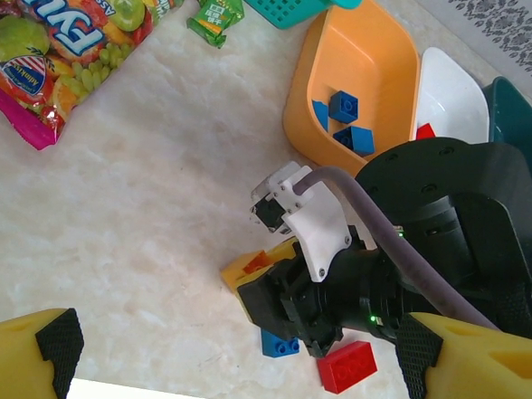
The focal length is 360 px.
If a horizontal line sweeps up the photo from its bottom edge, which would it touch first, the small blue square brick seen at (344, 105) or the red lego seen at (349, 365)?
the red lego
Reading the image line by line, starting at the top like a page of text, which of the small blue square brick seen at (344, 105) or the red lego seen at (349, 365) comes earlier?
the small blue square brick
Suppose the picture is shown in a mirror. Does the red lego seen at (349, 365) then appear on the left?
yes
